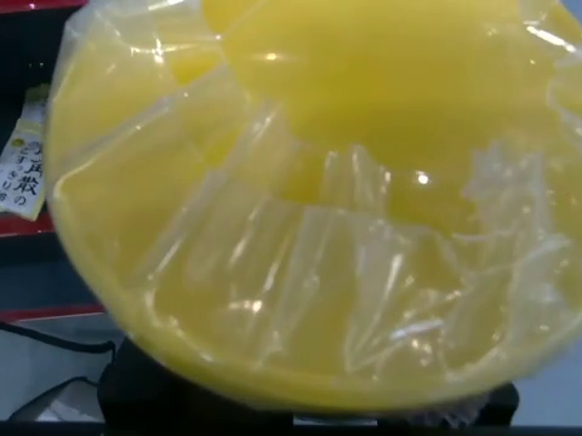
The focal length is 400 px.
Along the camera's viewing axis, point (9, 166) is 65.1 cm out.
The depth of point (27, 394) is 91.6 cm.
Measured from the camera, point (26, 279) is 100.0 cm away.
